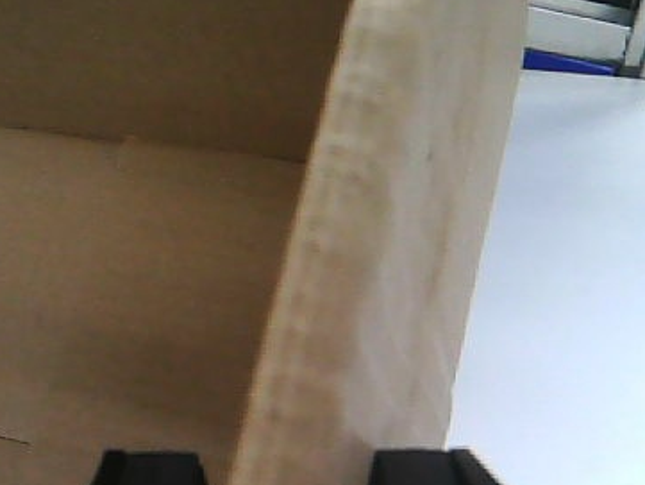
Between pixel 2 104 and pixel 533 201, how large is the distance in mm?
439

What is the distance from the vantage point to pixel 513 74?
0.218 meters

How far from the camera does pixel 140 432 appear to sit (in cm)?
33.8

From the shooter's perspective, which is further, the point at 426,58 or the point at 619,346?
the point at 619,346

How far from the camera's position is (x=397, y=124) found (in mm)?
93

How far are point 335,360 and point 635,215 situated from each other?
63.8 centimetres

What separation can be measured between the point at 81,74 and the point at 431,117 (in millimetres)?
247

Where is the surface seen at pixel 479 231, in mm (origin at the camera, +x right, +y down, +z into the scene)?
(39, -3, 221)

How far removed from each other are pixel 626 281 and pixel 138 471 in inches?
23.01

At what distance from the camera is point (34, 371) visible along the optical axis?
34.6 centimetres

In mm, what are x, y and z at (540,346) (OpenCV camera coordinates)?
(147, 70, 597)

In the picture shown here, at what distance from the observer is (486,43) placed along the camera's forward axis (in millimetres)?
151

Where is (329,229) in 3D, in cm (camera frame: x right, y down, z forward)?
(0.1, -0.1, 8.4)

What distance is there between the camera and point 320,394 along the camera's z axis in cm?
8.1

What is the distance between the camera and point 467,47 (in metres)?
0.132

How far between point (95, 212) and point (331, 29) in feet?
0.489

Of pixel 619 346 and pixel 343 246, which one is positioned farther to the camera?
pixel 619 346

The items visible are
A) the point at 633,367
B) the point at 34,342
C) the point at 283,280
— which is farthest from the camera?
the point at 633,367

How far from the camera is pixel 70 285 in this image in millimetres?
358

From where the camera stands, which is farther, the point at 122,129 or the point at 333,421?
the point at 122,129

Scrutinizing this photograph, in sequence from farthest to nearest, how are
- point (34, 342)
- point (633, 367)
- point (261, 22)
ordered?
point (633, 367) > point (34, 342) > point (261, 22)

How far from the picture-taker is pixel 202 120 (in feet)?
1.133

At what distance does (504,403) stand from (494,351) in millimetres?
40
